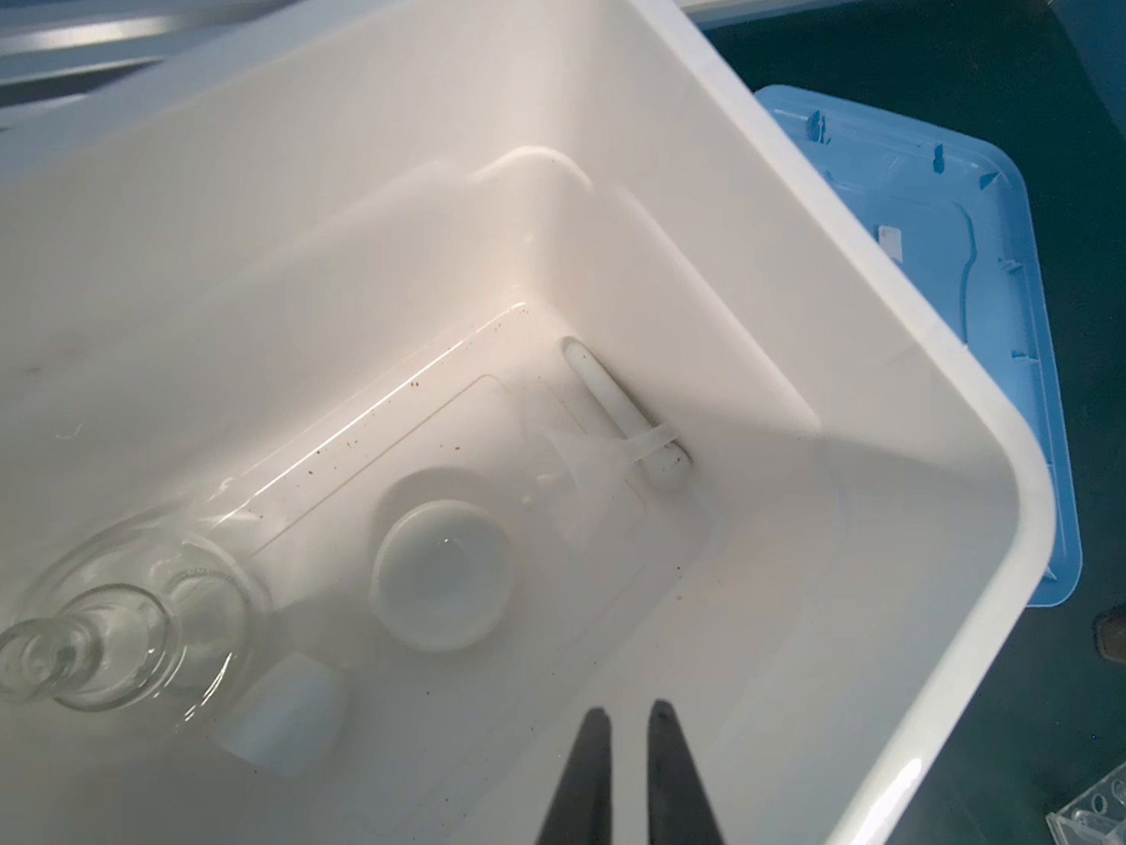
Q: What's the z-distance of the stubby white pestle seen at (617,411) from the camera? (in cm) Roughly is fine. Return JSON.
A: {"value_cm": 29}
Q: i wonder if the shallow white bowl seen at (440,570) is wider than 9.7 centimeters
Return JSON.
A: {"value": false}
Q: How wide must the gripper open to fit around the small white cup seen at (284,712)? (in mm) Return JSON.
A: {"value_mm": 43}
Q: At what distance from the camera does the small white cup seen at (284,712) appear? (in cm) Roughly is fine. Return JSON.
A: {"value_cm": 22}
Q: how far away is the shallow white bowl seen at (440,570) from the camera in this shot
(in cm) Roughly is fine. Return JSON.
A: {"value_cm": 25}
